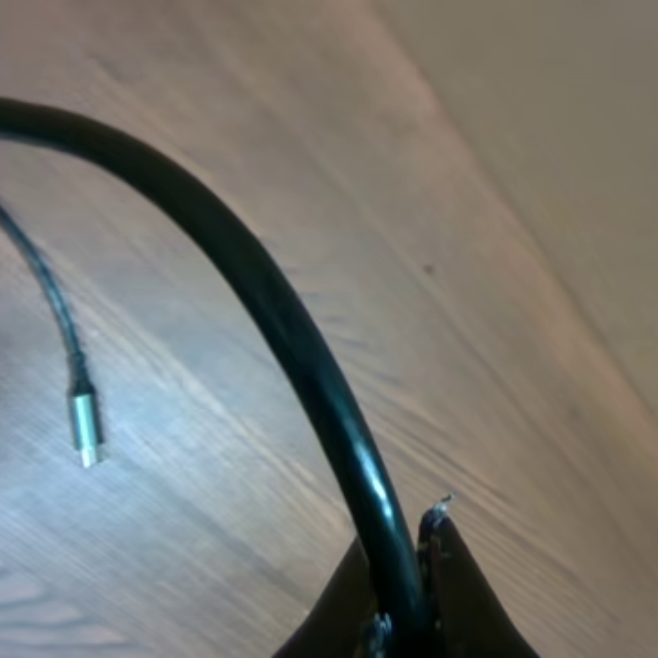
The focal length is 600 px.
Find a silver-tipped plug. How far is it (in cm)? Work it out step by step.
Pixel: (81, 399)
Edge pixels: (80, 384), (91, 465)
Size in the image = √((91 - 80)² + (465 - 384)²) = 82 px
True size ≈ 5.5 cm
Depth = focal length · true size / size in the image = 600 · 5.5 / 82 = 40.2 cm
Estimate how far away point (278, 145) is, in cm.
49.6
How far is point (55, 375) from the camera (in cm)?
38.4
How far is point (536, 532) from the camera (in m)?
0.658
